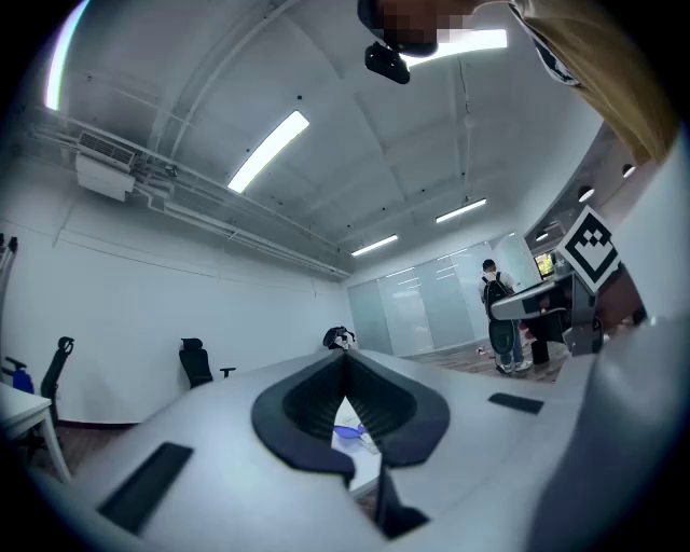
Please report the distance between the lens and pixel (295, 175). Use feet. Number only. 8.6
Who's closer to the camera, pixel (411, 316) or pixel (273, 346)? pixel (273, 346)
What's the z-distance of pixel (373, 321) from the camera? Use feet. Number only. 15.6
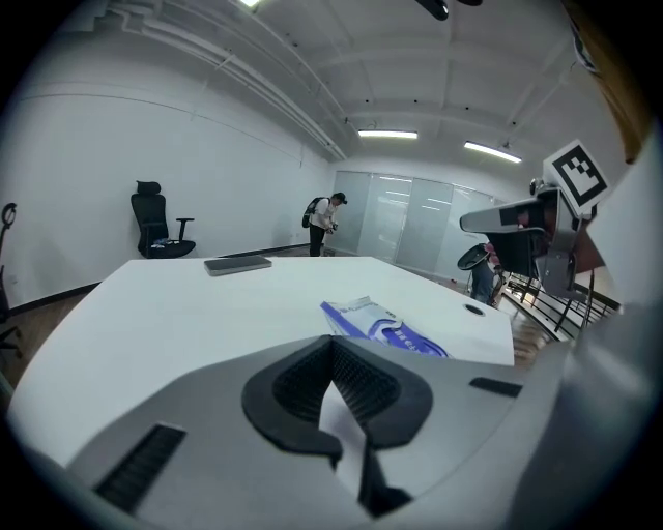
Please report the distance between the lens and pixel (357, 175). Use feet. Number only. 13.4
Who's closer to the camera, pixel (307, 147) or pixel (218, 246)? pixel (218, 246)
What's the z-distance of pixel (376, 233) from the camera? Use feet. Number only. 13.8
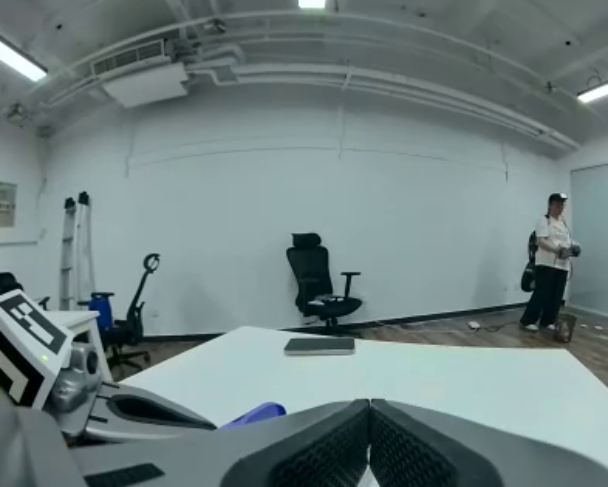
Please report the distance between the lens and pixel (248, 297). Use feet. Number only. 8.5
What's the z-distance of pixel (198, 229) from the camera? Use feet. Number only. 8.6
